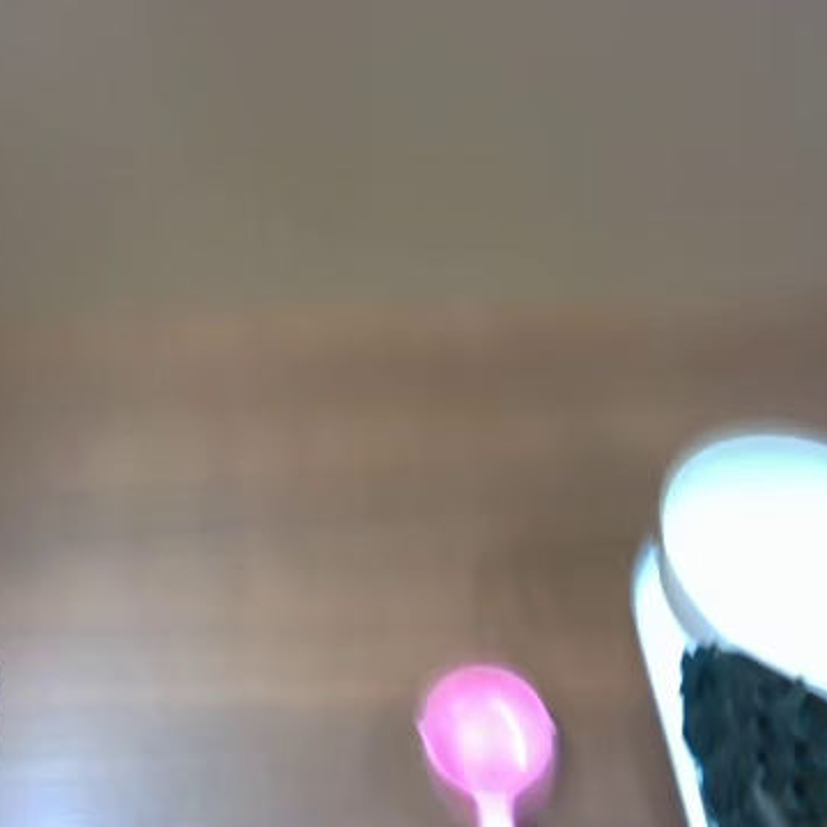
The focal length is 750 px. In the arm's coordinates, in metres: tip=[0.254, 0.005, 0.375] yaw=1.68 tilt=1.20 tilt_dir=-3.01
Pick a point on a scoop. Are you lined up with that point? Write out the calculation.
Scoop: pixel (488, 731)
Spot straight below the gripper: below the picture
Offset right in the picture ~ 0.062 m
Offset up in the picture ~ 0.129 m
Picture right, in the arm's axes = (cos(yaw), sin(yaw)) = (cos(1.68), sin(1.68)) = (-0.109, 0.994)
Picture up, in the arm's axes = (-sin(yaw), cos(yaw)) = (-0.994, -0.109)
Move = offset right * picture right + offset up * picture up = 0.062 * (-0.109, 0.994) + 0.129 * (-0.994, -0.109) = (-0.135, 0.048) m
Target = tip + move = (0.254, 0.005) + (-0.135, 0.048) = (0.119, 0.053) m
Distance to move = sqrt((-0.135)**2 + 0.048**2) = 0.143 m
Lined up (within 0.02 m)? 0.143 >= 0.02, so no
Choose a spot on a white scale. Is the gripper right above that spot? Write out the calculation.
White scale: pixel (805, 566)
Spot straight below the gripper: below the picture
Offset right in the picture ~ 0.251 m
Offset up in the picture ~ 0.194 m
Picture right, in the arm's axes = (cos(yaw), sin(yaw)) = (cos(1.68), sin(1.68)) = (-0.109, 0.994)
Picture up, in the arm's axes = (-sin(yaw), cos(yaw)) = (-0.994, -0.109)
Move = offset right * picture right + offset up * picture up = 0.251 * (-0.109, 0.994) + 0.194 * (-0.994, -0.109) = (-0.220, 0.228) m
Target = tip + move = (0.254, 0.005) + (-0.220, 0.228) = (0.034, 0.233) m
Distance to move = sqrt((-0.220)**2 + 0.228**2) = 0.317 m
Lined up (within 0.02 m)? 0.317 >= 0.02, so no
